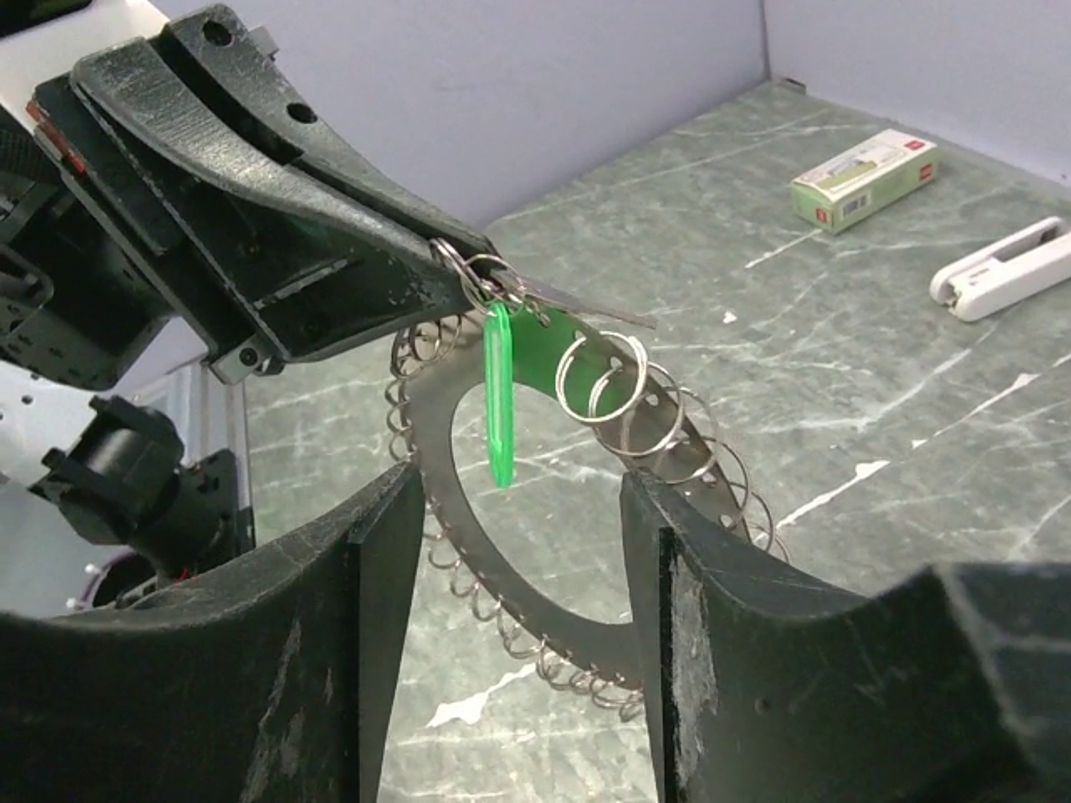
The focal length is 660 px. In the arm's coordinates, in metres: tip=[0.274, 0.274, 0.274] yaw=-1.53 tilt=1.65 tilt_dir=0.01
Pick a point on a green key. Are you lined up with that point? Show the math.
Green key: at (499, 410)
Going straight down, the gripper lands at: (699, 778)
Gap right in the image ≈ -0.010 m
Gap up in the image ≈ 0.021 m
Image right, in the arm's axes = (cos(yaw), sin(yaw)) = (cos(-1.53), sin(-1.53)) = (0.041, -0.999)
Image up, in the arm's axes = (-sin(yaw), cos(yaw)) = (0.999, 0.041)
Move = gap right · image right + gap up · image up = -0.010 · (0.041, -0.999) + 0.021 · (0.999, 0.041) = (0.021, 0.011) m
Target = tip + move = (0.274, 0.274) + (0.021, 0.011) = (0.295, 0.285) m
Distance to move = √(0.021² + 0.011²) = 0.024 m
Lined up (within 0.02 m)? 0.024 ≥ 0.02, so no
